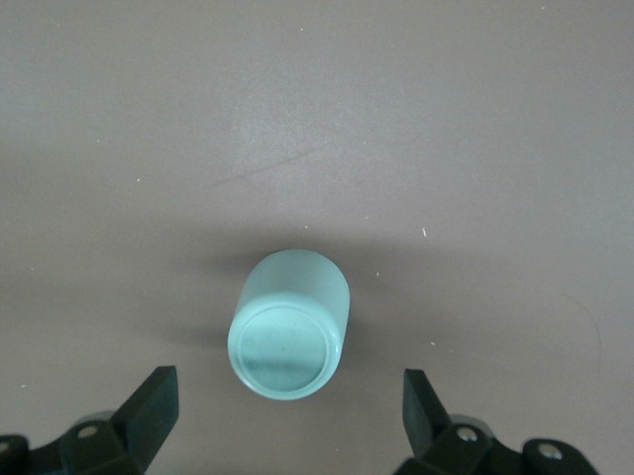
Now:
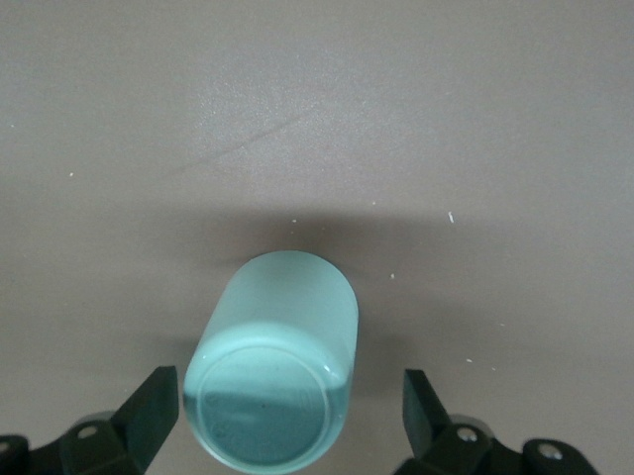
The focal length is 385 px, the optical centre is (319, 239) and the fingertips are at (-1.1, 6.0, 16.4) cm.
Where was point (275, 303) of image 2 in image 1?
[294, 282]
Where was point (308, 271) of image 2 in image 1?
[317, 263]
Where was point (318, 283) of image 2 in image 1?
[324, 272]
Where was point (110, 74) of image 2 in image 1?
[176, 107]
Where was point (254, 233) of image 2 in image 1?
[273, 235]
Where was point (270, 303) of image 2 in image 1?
[290, 282]
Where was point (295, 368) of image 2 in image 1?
[308, 324]
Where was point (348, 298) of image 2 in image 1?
[344, 287]
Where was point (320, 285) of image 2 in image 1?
[326, 273]
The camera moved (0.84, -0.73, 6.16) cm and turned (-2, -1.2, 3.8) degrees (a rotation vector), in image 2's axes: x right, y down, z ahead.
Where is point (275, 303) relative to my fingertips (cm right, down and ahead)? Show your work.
Same point in image 1: (294, 282)
Lens distortion: small
Corrected for the turn = (294, 282) rotated by (2, 1.2, -3.8) degrees = (305, 270)
Parallax in y = 270 − 303 = -33 px
Pixels from centre = 270 − 239 = 31 px
Depth = (focal length × move down − pixels from centre × move ahead) / parallax = (385 × (-0.73) − 31 × 6.16) / (-33) = (-281.05 − 190.96) / (-33) = -472.01 / (-33) = 14.3 cm
Right of the camera = (x − centre x) × depth / focal length = (275 − 319) × 14.3 / 385 = -1.6 cm
Down from the camera = (y − centre y) × depth / focal length = (303 − 239) × 14.3 / 385 = 2.4 cm
Offset = (right, down, depth) − fingertips = (-1.6, 2.4, 14.3) − (-1.1, 6.0, 16.4) = (-0.5, -3.6, -2.1) cm
Is that point where the fingertips would close? no
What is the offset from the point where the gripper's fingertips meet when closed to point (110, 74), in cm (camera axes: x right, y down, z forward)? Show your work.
Same point in image 1: (176, 107)
Lens distortion: small
Corrected for the turn = (176, 107) rotated by (2, 1.2, -3.8) degrees = (175, 103)
Parallax in x = 175 − 110 = 65 px
Pixels from centre = 175 − 319 = -144 px
Depth = (focal length × move right − pixels from centre × move ahead) / parallax = (385 × 0.84 − (-144) × 6.16) / 65 = (323.4 − (-887.04)) / 65 = 1210.44 / 65 = 18.6 cm
Right of the camera ≈ -10.2 cm
Down from the camera ≈ -8.1 cm
Offset = (right, down, depth) − fingertips = (-10.2, -8.1, 18.6) − (-1.1, 6.0, 16.4) = (-9.1, -14.1, 2.2) cm
Is that point where the fingertips would close? no
